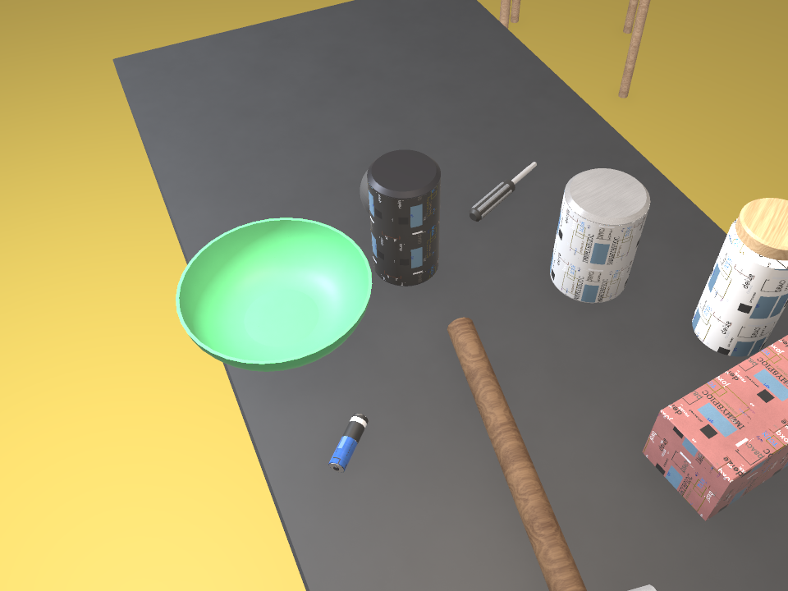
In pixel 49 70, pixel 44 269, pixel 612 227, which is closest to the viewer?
pixel 612 227

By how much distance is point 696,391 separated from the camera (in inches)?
22.88

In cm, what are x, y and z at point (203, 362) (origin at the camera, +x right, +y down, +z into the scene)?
(-42.5, 14.9, 168.9)

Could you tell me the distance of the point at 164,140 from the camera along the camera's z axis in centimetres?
91.2

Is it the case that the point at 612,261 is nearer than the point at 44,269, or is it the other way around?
the point at 612,261

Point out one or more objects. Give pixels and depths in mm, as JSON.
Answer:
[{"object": "battery", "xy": [348, 442], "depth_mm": 616}, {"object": "bowl", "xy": [274, 294], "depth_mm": 739}]

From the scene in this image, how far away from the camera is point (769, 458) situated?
1.796 ft

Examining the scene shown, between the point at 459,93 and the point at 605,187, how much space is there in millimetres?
349

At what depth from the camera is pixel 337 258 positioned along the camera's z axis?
2.419ft

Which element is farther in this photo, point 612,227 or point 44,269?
point 44,269

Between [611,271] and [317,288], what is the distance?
0.28 m

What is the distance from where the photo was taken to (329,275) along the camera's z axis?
2.429 ft

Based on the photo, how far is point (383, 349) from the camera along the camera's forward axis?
696 mm

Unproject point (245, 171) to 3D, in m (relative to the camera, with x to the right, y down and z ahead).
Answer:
(-0.170, -0.143, 0.870)

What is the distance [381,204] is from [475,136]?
0.28 metres

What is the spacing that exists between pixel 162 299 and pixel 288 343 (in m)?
1.21

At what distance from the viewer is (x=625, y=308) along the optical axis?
72.0 centimetres

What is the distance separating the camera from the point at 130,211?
2027 millimetres
